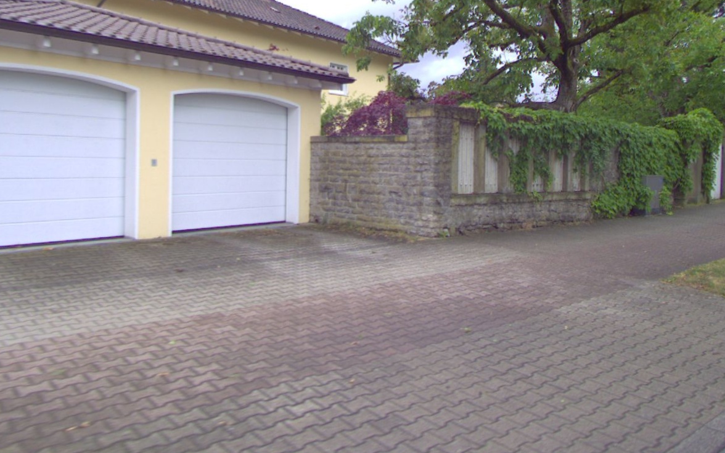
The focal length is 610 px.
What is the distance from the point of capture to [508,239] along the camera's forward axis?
10.2 meters

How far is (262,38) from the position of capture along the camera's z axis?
22.5 metres

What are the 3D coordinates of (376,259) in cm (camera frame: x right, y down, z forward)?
(18, 40, 810)

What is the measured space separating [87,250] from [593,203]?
419 inches

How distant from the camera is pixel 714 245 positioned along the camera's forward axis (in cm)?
1053

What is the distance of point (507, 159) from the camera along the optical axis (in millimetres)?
11376

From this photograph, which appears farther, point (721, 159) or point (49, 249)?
point (721, 159)

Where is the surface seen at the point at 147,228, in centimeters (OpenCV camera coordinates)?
(-321, 3, 909)

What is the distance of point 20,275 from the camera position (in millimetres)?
6444

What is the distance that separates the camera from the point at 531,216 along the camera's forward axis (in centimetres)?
1207

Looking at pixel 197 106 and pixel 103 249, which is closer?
pixel 103 249

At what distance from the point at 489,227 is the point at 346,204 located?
2.62 m

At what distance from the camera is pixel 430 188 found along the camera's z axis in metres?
10.0

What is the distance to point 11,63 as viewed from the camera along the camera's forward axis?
7.41 meters

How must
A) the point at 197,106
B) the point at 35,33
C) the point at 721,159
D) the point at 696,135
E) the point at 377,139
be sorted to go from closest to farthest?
the point at 35,33, the point at 197,106, the point at 377,139, the point at 696,135, the point at 721,159

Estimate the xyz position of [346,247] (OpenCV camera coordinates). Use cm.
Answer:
(-24, 28, 882)

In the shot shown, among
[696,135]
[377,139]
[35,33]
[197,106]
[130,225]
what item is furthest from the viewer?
[696,135]

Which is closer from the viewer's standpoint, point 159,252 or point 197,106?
point 159,252

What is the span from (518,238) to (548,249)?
34.5 inches

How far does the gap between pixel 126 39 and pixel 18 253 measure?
2988mm

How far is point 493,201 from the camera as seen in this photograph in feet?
36.3

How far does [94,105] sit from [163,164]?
127 centimetres

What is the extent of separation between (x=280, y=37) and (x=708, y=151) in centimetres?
1549
